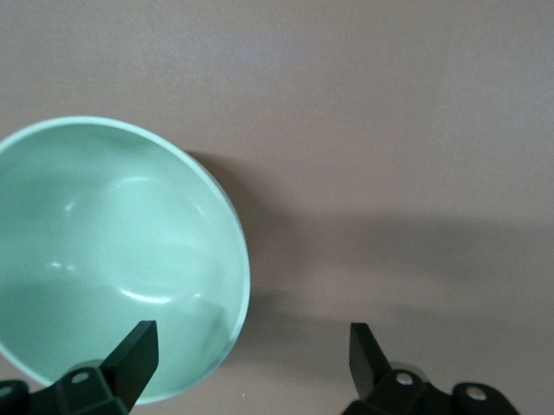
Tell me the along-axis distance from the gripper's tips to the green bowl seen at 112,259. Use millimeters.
Still 41 millimeters.
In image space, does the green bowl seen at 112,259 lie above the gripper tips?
Yes.
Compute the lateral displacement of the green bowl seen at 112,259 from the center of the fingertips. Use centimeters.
8.9 centimeters left, approximately.
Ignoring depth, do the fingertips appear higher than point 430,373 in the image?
Yes.
